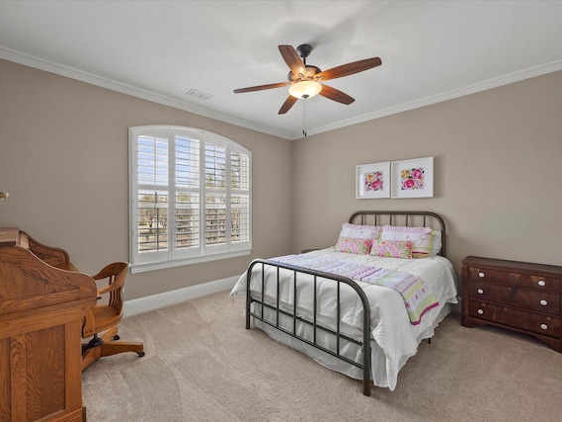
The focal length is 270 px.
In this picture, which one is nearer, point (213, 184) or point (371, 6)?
point (371, 6)

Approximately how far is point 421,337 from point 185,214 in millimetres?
3012

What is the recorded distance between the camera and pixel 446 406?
1.83 m

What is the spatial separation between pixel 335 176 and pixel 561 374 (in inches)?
130

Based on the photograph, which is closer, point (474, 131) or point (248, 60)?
point (248, 60)

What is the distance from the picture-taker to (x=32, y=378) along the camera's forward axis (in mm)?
1304

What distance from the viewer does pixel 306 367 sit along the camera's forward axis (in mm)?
2240

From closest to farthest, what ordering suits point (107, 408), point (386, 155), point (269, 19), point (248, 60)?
point (107, 408), point (269, 19), point (248, 60), point (386, 155)

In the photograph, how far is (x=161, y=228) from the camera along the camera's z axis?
3407mm

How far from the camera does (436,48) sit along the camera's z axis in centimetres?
250

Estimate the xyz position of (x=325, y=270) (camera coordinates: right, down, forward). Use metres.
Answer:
(0.42, 0.57, 2.61)

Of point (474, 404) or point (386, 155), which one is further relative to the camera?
point (386, 155)

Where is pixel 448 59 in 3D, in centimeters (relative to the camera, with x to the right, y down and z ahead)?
(163, -147, 270)

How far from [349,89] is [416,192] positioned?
1.66 m

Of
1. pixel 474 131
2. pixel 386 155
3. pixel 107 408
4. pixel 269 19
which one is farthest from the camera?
pixel 386 155

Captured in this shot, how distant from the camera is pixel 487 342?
2.71 meters

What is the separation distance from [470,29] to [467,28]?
3 cm

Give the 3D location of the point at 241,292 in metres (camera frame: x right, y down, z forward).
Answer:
(-0.44, 0.90, 2.97)

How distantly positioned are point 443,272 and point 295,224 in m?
2.65

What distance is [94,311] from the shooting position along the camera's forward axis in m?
2.23

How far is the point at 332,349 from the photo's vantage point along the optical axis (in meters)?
2.24

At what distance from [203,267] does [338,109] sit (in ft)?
9.88

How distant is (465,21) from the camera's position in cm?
214
